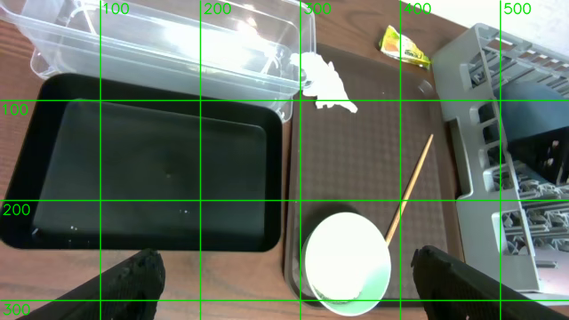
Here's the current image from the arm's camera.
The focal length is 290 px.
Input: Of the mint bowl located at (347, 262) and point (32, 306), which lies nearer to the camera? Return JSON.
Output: {"answer": "point (32, 306)"}
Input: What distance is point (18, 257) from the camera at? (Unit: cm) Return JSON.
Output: {"answer_cm": 28.6}
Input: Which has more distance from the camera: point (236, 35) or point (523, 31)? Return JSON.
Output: {"answer": "point (523, 31)"}
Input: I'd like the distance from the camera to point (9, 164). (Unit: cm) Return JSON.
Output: {"answer_cm": 30.7}
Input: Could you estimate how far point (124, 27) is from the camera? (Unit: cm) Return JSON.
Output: {"answer_cm": 39.5}
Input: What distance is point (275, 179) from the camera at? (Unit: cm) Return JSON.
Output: {"answer_cm": 38.6}
